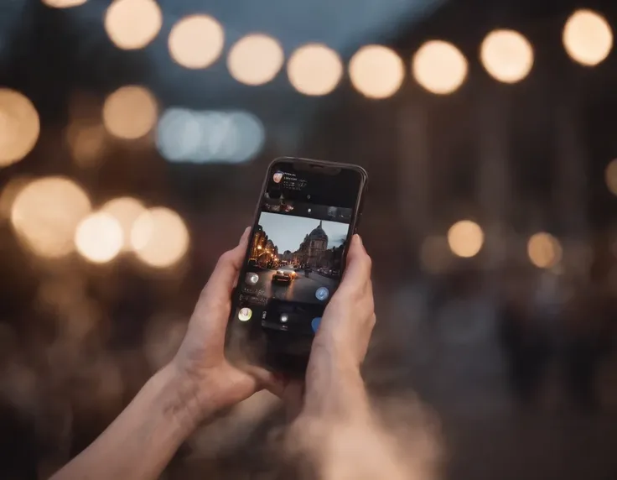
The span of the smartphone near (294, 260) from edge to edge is 62 mm.
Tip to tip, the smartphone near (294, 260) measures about 136 mm.
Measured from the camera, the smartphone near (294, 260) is 489 mm away.
